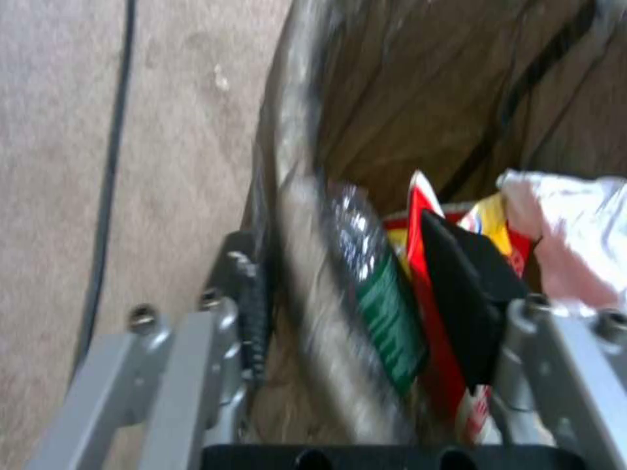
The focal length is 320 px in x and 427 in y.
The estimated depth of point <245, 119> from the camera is 16 inches.
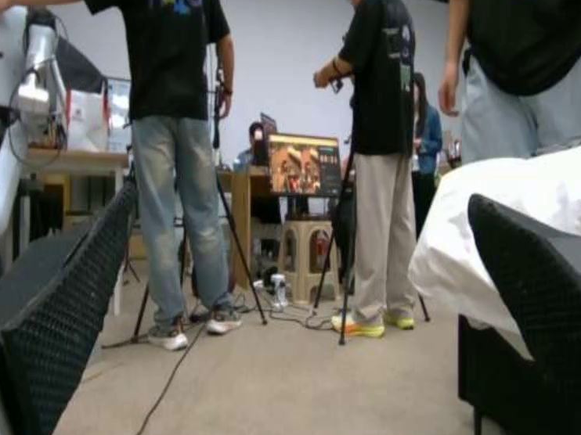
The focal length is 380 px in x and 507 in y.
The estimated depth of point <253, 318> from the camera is 77 inches.
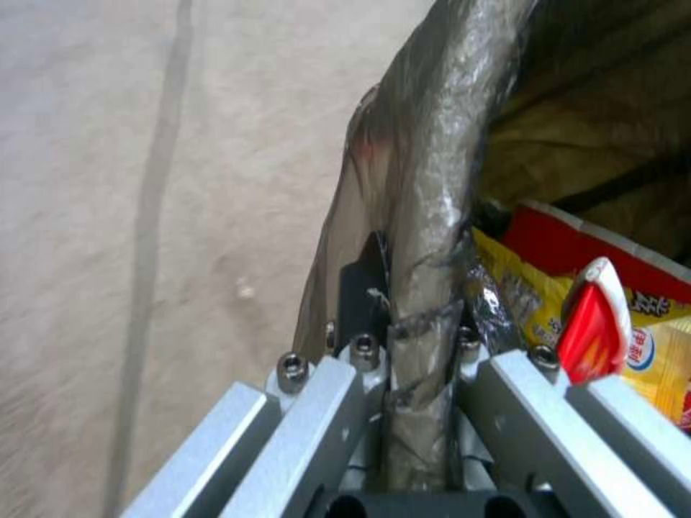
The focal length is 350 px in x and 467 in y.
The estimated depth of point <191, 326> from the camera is 18 inches.
